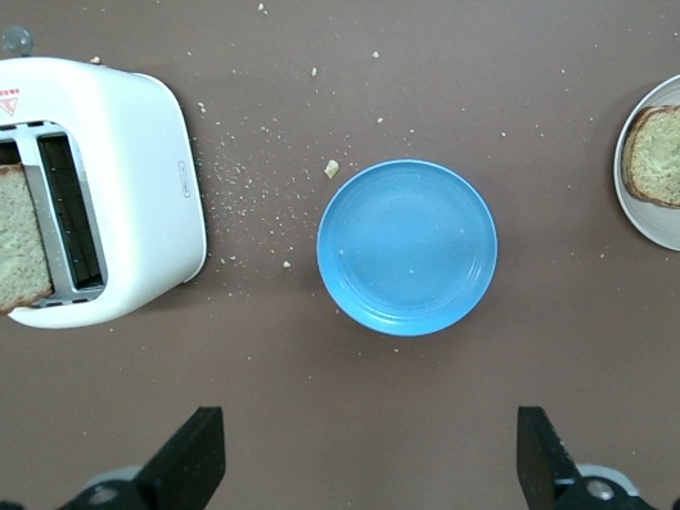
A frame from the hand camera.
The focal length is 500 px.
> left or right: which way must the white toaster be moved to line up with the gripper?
right
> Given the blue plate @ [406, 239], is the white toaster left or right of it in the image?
left
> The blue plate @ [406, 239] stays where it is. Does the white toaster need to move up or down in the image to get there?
down
